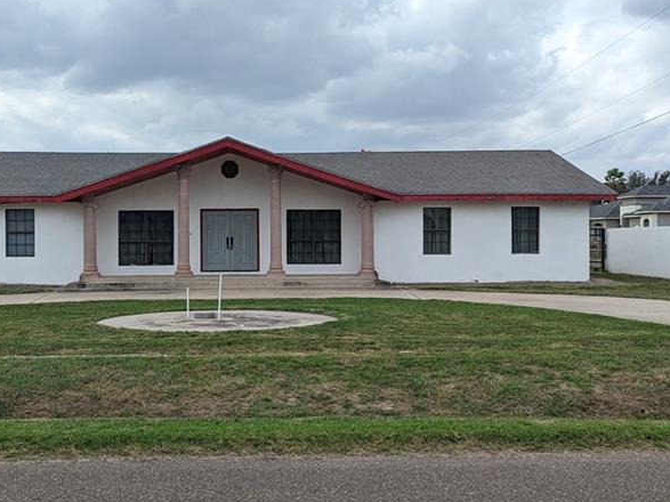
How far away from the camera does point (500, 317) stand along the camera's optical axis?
14.5m

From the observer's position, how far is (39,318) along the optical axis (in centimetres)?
1381

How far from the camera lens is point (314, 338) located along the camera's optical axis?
11.4m

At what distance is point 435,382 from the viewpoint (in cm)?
892

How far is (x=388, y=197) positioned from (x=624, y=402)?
15.2 m

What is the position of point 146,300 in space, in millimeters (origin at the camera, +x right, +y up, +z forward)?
(-4336, -1147, 18043)

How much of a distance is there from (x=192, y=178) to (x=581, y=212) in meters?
12.1

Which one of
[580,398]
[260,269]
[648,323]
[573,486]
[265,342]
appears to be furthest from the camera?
[260,269]

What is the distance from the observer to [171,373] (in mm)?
8917

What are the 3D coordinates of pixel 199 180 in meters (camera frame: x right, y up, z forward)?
(-4.14, 2.14, 23.98)

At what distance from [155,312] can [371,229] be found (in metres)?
10.00

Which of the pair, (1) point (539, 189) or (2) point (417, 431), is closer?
(2) point (417, 431)

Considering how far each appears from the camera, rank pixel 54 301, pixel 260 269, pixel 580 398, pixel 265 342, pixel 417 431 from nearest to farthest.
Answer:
pixel 417 431 < pixel 580 398 < pixel 265 342 < pixel 54 301 < pixel 260 269

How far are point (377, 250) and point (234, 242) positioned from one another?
4394mm

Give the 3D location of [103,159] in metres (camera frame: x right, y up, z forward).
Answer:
(-8.24, 3.27, 27.66)

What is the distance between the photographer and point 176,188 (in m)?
23.9

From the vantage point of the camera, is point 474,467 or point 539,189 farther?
point 539,189

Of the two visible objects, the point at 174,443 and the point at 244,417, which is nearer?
the point at 174,443

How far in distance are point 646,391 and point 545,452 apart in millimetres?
2814

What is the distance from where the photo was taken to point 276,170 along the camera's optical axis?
23.1m

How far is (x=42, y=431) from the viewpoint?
21.9 feet

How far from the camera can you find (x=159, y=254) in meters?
24.0

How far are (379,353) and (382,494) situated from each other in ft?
16.6
